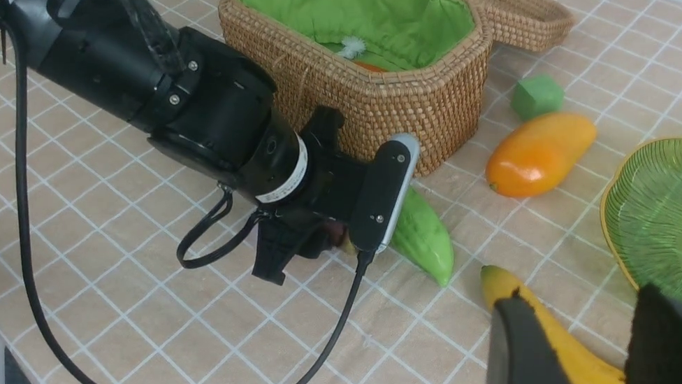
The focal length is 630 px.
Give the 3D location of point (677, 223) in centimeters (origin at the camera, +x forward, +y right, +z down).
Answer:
(57.7, 30.3, 2.8)

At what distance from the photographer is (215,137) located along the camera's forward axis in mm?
343

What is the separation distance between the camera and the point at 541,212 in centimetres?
59.5

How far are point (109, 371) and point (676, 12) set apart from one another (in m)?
0.762

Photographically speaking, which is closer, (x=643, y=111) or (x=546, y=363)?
(x=546, y=363)

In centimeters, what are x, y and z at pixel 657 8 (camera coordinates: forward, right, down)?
(80.6, 39.9, -23.2)

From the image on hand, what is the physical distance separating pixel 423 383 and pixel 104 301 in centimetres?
28.2

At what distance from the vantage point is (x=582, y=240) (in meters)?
0.570

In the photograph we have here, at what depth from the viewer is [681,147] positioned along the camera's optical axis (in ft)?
1.942

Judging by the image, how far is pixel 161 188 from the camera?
0.637 meters

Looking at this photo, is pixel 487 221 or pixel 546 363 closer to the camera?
pixel 546 363

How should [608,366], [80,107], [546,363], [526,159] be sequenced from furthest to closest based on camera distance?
[80,107], [526,159], [608,366], [546,363]

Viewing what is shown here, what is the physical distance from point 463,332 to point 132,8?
0.351 metres

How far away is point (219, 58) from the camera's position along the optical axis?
13.46 inches

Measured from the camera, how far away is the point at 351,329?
0.523m

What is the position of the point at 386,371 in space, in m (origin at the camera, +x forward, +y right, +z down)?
(0.498, 0.036, 0.140)

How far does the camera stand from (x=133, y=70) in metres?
0.320

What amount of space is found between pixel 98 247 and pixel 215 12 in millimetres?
388

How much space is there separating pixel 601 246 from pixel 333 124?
265 millimetres

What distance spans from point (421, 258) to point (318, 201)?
125 millimetres

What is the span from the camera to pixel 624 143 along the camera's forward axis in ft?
2.131

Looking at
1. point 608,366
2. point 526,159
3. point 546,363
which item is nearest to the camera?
point 546,363

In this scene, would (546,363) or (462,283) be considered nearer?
(546,363)
